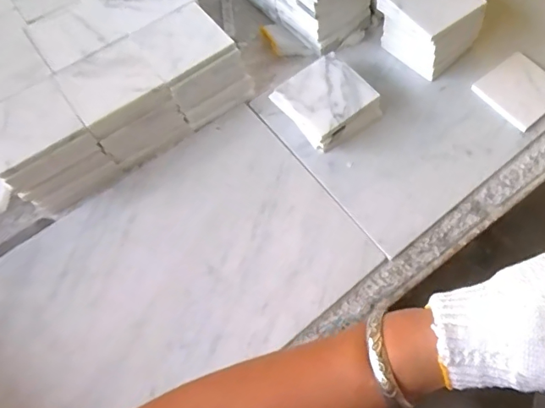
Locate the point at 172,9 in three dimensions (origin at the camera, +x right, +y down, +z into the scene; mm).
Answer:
(-125, -254, 651)

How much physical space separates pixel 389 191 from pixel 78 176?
0.38 meters

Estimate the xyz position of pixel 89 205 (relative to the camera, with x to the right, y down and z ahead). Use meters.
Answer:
(-0.215, -0.001, 0.651)

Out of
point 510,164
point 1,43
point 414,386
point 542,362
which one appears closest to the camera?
point 542,362

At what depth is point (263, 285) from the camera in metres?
0.58

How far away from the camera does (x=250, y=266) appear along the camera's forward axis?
589mm

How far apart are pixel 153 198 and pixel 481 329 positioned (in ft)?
1.57

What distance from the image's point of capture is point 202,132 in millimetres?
687

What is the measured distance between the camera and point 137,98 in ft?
2.00

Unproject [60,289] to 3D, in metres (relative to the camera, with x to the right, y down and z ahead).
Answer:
(-0.230, 0.094, 0.616)

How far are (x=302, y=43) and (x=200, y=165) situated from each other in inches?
9.28

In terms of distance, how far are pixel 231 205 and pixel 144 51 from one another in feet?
0.72

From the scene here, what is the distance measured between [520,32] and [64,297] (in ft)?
2.34

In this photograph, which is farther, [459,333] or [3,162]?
[3,162]

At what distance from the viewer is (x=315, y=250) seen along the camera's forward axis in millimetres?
586

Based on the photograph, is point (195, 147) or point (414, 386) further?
point (195, 147)

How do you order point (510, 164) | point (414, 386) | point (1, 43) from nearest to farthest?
point (414, 386) → point (510, 164) → point (1, 43)

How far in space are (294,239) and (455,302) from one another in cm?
33.8

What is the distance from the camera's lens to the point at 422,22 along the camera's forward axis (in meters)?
0.56

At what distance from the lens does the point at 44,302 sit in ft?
2.01

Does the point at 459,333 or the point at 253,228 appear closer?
the point at 459,333

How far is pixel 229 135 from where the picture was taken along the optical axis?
0.68m

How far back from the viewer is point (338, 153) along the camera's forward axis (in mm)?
631
